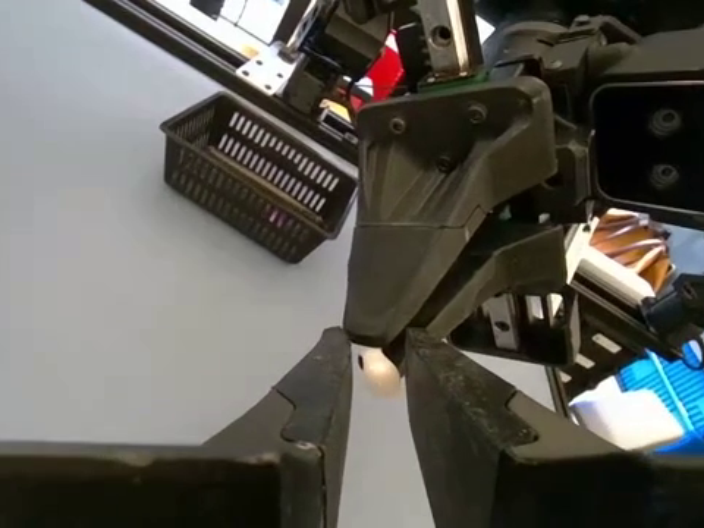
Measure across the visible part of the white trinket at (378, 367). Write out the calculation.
Actual size ≈ 1.3 cm
Edge pixels: (368, 347), (393, 395)
Size in pixels = √((393 - 368)² + (395 - 347)²) = 54 px
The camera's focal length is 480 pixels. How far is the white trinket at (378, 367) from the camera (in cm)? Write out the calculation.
Depth = focal length × actual size / size in pixels = 480 × 1.3 / 54 = 11.6 cm
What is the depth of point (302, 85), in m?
0.55
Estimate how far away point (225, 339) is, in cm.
31.1
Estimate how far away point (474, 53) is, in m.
0.15
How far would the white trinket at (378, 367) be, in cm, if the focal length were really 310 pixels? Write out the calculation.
Depth = focal length × actual size / size in pixels = 310 × 1.3 / 54 = 7.5 cm
